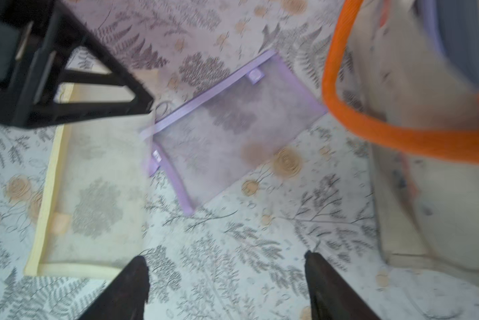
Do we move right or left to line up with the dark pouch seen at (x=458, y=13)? right
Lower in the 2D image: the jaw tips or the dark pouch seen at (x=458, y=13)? the jaw tips
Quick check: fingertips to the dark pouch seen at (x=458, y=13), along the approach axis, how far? 133 mm
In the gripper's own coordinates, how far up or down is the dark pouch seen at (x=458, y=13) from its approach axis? up: 92 mm
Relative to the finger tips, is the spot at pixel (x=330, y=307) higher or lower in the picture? lower
